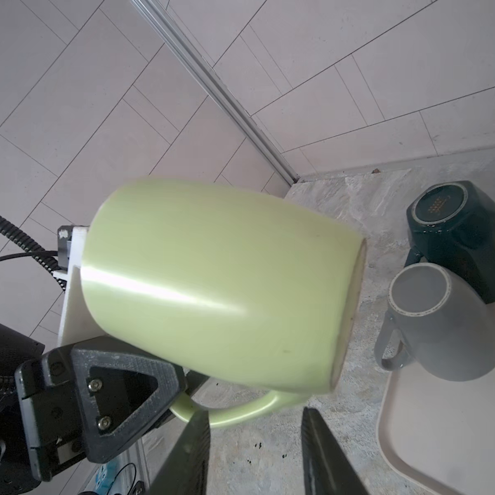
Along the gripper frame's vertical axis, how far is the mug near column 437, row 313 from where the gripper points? Down: 5.0 cm
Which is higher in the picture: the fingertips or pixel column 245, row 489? The fingertips
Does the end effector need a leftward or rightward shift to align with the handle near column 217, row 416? Left
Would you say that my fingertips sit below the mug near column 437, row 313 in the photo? Yes
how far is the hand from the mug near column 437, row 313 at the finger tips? 20.2 cm
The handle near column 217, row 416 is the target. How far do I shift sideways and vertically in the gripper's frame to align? Left: 1.7 cm, down: 2.2 cm
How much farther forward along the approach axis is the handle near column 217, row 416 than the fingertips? 1.7 cm
